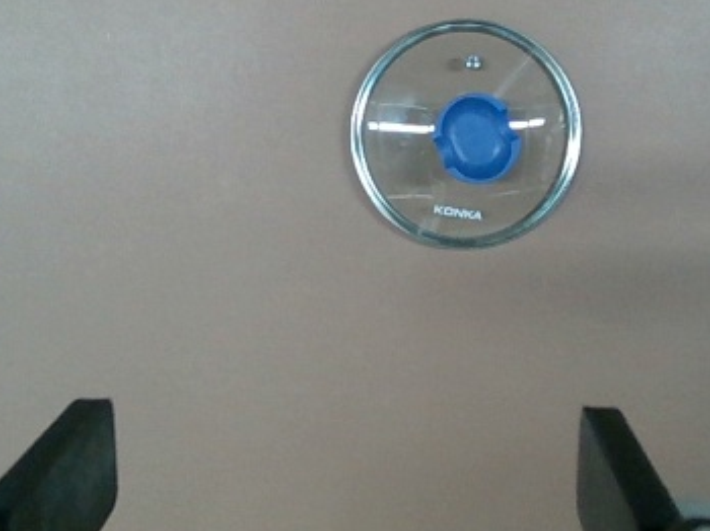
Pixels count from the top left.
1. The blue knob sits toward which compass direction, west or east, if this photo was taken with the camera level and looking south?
West
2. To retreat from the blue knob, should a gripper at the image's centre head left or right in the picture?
Left
